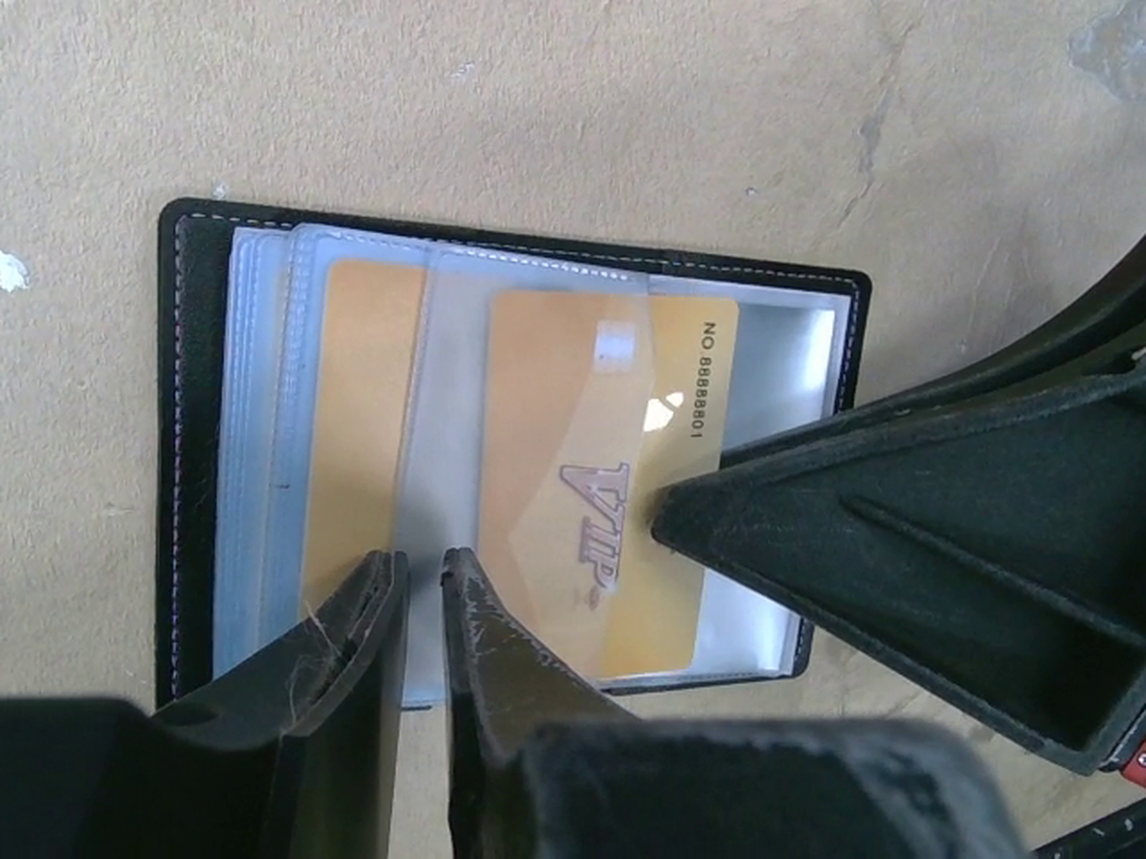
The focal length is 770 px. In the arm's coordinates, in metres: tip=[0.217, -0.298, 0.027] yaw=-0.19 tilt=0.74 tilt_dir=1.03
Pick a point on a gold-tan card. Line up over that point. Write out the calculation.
Gold-tan card: pixel (606, 362)
Going straight down, the gripper lands at: (402, 542)
Gap right in the image ≈ 0.040 m
Gap up in the image ≈ 0.038 m
Image right, in the arm's axes = (cos(yaw), sin(yaw)) = (cos(-0.19), sin(-0.19)) = (0.982, -0.189)
Image up, in the arm's axes = (-sin(yaw), cos(yaw)) = (0.189, 0.982)
Move = gap right × image right + gap up × image up = 0.040 × (0.982, -0.189) + 0.038 × (0.189, 0.982) = (0.046, 0.030) m
Target = tip + move = (0.217, -0.298) + (0.046, 0.030) = (0.263, -0.268) m
Distance to move = √(0.046² + 0.030²) = 0.055 m
Lined up to begin with (within 0.02 m)? 0.055 ≥ 0.02, so no
